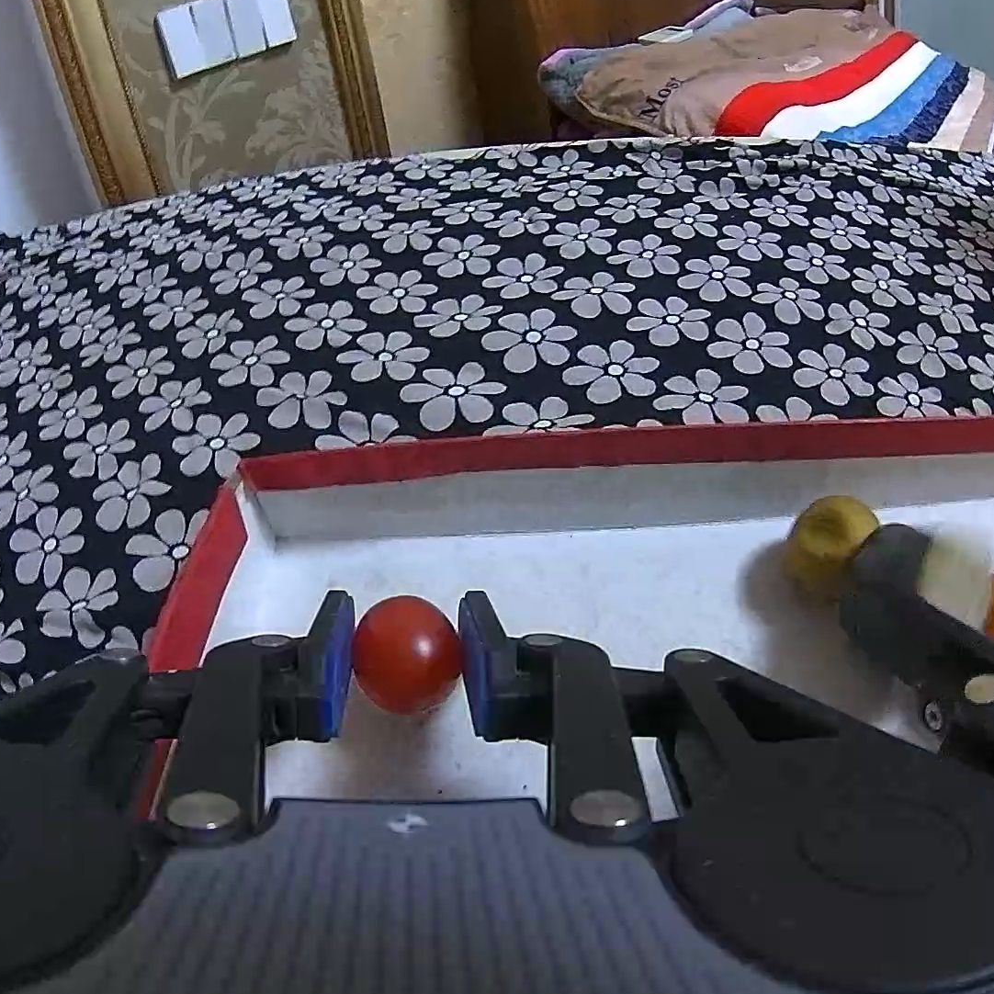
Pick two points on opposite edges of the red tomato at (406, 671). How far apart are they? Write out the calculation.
Real size: about 2.5 cm
Edges: (406, 595), (406, 714)
Size in the image = 714 - 595 = 119 px
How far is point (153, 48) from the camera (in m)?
0.684
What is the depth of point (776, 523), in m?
0.185
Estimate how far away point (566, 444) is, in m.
0.181
